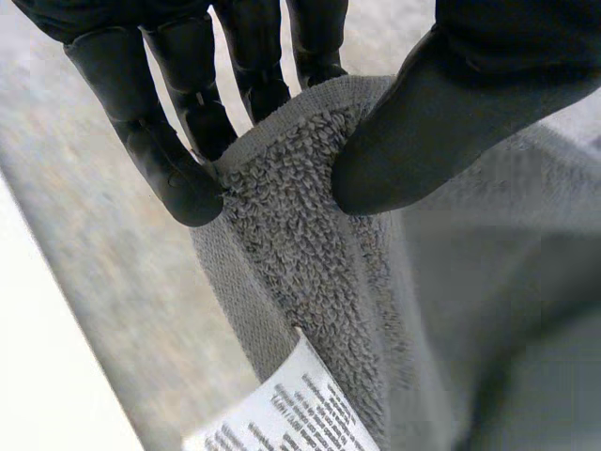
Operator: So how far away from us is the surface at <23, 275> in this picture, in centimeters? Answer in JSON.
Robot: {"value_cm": 55.1}
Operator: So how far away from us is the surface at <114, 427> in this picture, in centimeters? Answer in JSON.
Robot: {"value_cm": 51.8}
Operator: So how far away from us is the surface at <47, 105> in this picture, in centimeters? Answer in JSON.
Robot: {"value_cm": 59.2}
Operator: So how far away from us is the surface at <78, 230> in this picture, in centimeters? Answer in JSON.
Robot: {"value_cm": 57.8}
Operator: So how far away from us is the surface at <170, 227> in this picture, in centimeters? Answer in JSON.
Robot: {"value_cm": 58.7}
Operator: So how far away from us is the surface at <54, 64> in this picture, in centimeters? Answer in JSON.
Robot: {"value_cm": 59.8}
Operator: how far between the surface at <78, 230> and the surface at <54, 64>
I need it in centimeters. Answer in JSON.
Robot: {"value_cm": 27.8}
